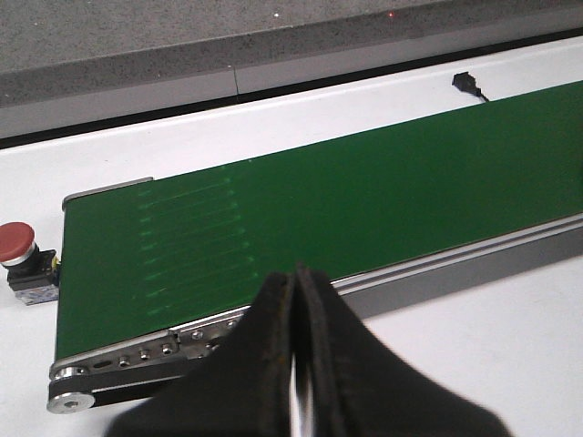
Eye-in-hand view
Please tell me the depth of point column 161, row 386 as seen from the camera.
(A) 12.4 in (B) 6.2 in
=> (A) 12.4 in
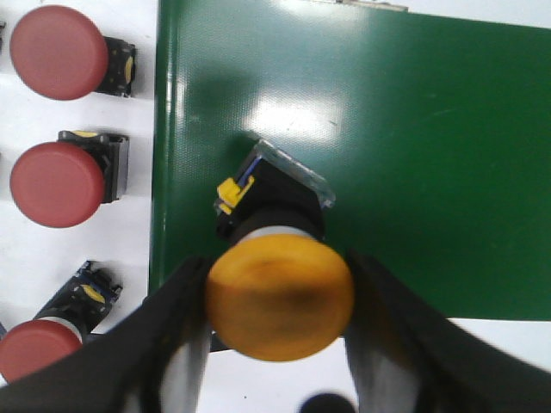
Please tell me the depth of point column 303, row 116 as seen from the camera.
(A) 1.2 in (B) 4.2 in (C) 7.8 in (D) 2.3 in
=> (C) 7.8 in
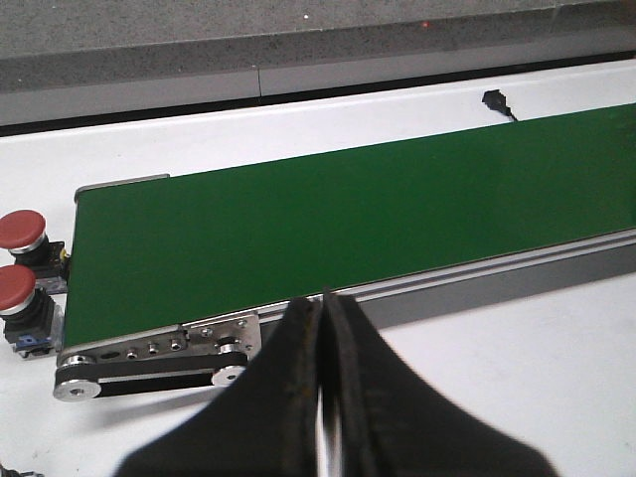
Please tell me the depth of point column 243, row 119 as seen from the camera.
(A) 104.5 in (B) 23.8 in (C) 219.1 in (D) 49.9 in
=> (B) 23.8 in
